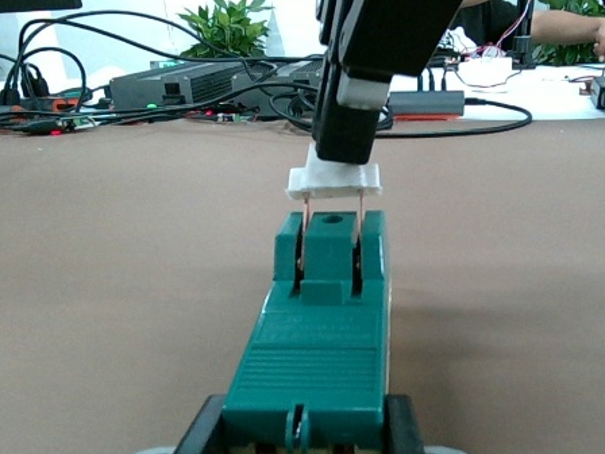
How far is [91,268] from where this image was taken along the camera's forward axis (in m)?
0.302

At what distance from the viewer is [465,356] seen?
197mm

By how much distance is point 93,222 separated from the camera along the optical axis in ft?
1.218

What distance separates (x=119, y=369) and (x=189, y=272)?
0.083m

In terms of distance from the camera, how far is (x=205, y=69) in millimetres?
826

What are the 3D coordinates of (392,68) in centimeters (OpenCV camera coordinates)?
(3.0, -5.3, 17.4)

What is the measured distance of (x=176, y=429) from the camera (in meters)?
0.176

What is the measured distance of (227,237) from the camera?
330 millimetres

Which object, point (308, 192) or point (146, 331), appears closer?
point (308, 192)

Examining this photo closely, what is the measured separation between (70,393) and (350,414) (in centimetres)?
11.9

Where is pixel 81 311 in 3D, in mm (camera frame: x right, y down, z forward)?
(-104, 40, 256)

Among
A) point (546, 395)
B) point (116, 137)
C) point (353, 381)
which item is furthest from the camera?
point (116, 137)

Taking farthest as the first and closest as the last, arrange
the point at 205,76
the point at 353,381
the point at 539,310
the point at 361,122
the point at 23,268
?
1. the point at 205,76
2. the point at 23,268
3. the point at 539,310
4. the point at 361,122
5. the point at 353,381

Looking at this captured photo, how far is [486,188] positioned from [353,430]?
288 mm

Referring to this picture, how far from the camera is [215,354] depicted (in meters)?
0.214

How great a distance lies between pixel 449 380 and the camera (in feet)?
0.606

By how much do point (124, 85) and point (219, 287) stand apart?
0.570 meters

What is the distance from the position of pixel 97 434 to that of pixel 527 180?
1.110 feet

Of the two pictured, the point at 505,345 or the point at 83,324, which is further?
the point at 83,324

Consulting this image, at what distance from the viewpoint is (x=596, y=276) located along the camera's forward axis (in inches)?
9.68

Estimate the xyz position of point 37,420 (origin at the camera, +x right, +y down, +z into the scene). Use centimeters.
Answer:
(-9.2, 6.7, 18.7)

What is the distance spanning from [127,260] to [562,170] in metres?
0.330
